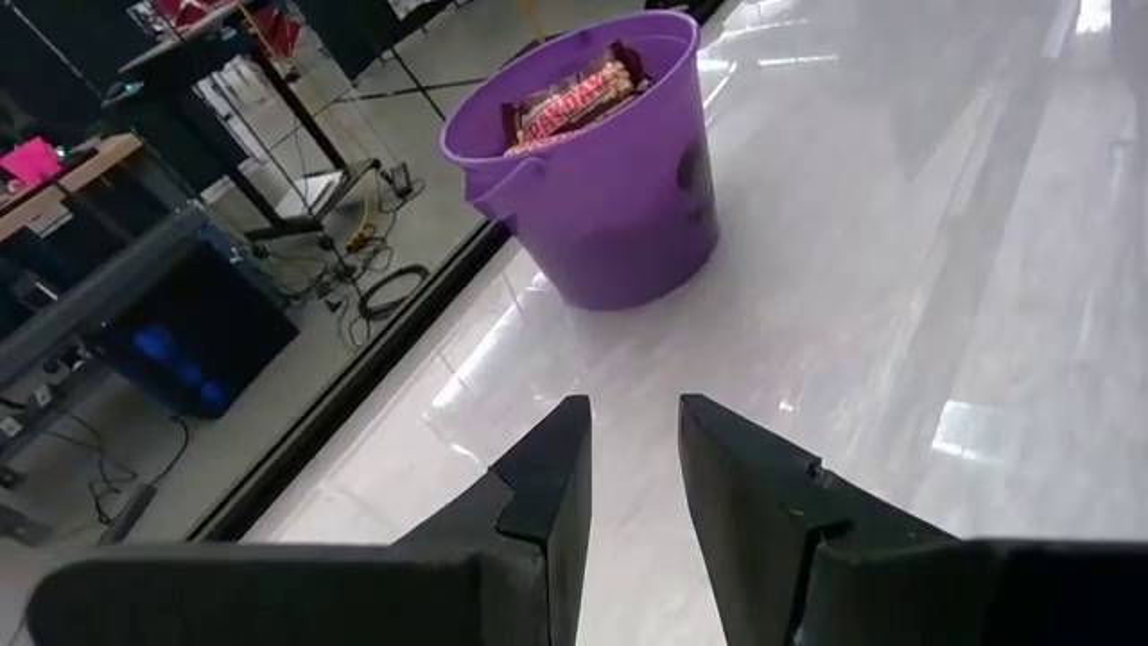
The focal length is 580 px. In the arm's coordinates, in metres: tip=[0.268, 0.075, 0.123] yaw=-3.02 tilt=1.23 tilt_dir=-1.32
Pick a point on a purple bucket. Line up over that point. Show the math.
Purple bucket: at (601, 171)
Where the gripper would land: below the picture
Gap right in the picture: about -0.011 m
Gap up in the picture: about 0.178 m
Picture right, in the arm's axes = (cos(yaw), sin(yaw)) = (cos(-3.02), sin(-3.02)) = (-0.993, -0.121)
Picture up, in the arm's axes = (-sin(yaw), cos(yaw)) = (0.121, -0.993)
Move = gap right * picture right + gap up * picture up = -0.011 * (-0.993, -0.121) + 0.178 * (0.121, -0.993) = (0.032, -0.175) m
Target = tip + move = (0.268, 0.075) + (0.032, -0.175) = (0.300, -0.100) m
Distance to move = sqrt(0.032^2 + (-0.175)^2) = 0.178 m
Lined up before the move (within 0.02 m)? 0.178 >= 0.02, so no
